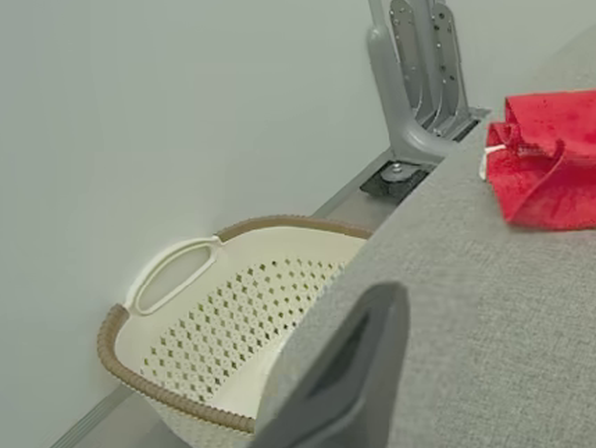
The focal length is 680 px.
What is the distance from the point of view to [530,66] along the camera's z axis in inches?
33.24

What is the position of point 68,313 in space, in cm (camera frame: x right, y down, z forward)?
(-18.3, 7.7, 64.7)

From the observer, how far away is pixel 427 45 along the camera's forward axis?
913mm

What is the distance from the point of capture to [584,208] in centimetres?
27.4

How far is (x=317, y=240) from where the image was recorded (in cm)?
70.9

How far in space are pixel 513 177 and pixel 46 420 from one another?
497 mm

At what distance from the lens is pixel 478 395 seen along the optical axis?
0.758 ft

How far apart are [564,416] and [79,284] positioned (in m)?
0.511

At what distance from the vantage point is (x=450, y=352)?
0.820 feet

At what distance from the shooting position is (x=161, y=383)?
672 mm

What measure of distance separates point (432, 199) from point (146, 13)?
1.304 feet

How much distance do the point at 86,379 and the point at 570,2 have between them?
64.2 centimetres

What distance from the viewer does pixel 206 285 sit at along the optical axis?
2.294ft

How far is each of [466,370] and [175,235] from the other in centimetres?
50.4

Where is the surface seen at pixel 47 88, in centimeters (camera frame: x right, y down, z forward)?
(-18.1, -10.1, 60.4)

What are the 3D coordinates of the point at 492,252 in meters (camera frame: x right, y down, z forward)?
(0.081, 0.012, 0.284)

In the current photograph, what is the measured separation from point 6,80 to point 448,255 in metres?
0.406

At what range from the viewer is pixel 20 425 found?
0.634 m
